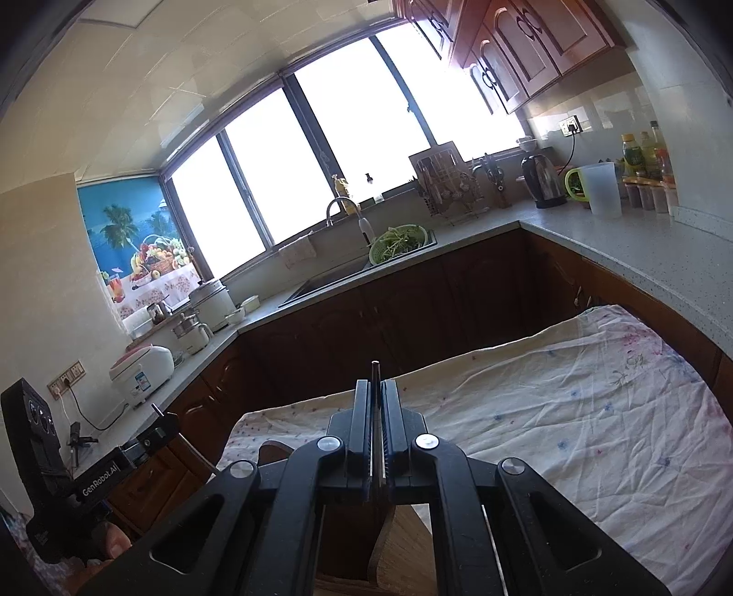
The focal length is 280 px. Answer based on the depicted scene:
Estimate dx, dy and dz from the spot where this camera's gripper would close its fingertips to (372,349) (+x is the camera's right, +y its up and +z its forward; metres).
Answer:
(0.000, -0.120, 1.152)

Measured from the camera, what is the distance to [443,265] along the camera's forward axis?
3.533 ft

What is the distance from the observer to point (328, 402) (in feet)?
1.59

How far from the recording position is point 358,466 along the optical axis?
0.235 ft

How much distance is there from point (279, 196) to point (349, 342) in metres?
1.22

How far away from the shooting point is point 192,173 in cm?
176.6

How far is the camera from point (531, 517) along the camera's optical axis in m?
0.04

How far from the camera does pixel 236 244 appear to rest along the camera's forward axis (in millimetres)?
1975

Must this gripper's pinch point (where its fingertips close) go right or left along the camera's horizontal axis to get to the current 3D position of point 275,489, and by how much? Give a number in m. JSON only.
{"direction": "left", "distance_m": 0.027}

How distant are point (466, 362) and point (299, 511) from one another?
395 mm

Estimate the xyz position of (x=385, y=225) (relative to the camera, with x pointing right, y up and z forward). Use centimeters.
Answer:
(7.1, 50.7, 156.0)

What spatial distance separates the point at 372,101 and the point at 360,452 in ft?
6.42

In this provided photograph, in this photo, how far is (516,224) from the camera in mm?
948

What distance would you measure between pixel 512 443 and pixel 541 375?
0.378 ft

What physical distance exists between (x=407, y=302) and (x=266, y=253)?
121.9 cm

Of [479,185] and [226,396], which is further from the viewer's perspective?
[479,185]

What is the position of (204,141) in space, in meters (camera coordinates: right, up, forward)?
(-1.320, 1.353, 1.609)

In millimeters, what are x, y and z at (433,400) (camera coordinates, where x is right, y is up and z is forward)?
(89, -125, 395)

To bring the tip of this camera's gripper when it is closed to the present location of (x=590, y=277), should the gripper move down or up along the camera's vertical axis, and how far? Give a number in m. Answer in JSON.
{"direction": "up", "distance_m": 0.126}

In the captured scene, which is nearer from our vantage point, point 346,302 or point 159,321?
point 346,302

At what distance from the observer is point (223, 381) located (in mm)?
1168

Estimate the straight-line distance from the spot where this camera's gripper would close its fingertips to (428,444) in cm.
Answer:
5.6

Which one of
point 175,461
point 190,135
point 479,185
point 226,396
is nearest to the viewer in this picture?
point 175,461

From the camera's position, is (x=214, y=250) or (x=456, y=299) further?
(x=214, y=250)

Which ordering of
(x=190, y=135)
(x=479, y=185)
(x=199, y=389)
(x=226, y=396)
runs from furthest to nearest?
(x=190, y=135) > (x=479, y=185) > (x=226, y=396) > (x=199, y=389)

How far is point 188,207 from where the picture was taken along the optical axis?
1890 mm

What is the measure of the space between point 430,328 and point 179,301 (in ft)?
5.81
